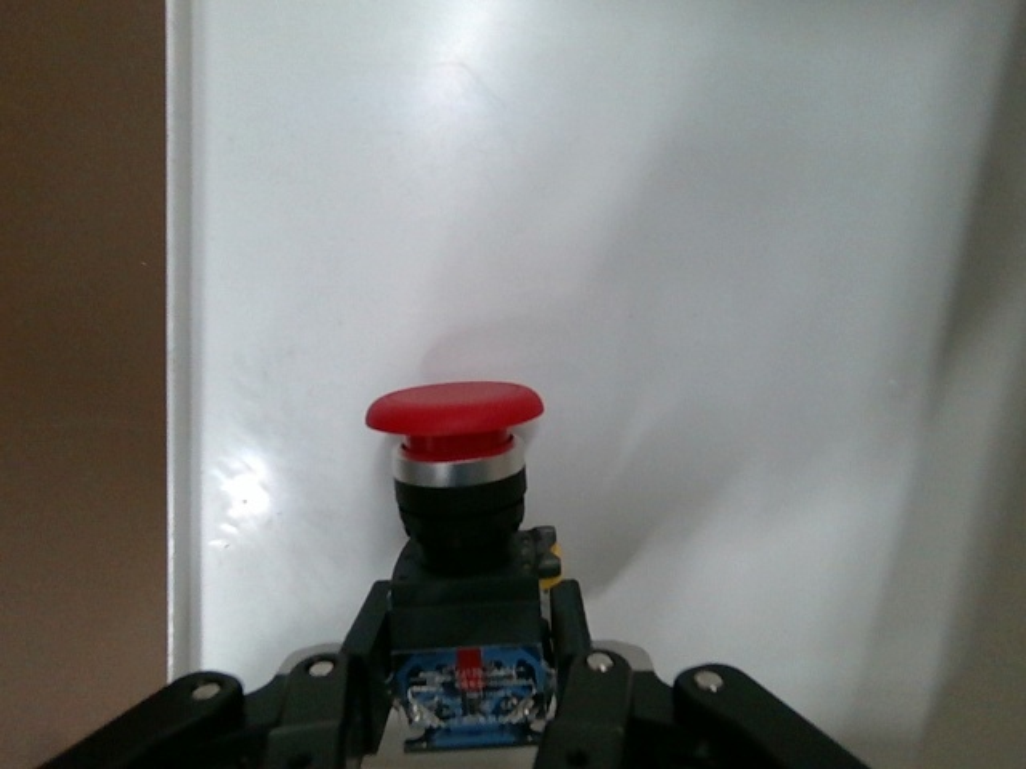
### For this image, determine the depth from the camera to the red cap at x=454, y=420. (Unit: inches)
Approximately 5.5 inches.

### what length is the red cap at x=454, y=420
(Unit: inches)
I'd say 1.5 inches.

